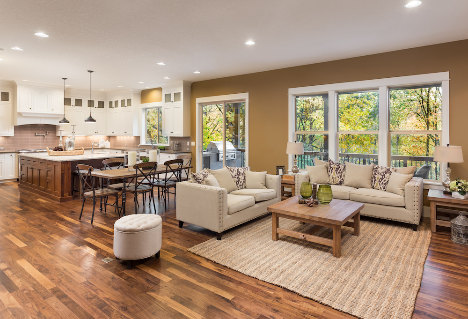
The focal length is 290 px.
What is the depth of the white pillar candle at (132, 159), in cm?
507.8
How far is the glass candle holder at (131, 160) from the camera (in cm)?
508.6
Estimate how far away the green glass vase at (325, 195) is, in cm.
369.5
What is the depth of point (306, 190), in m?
3.73
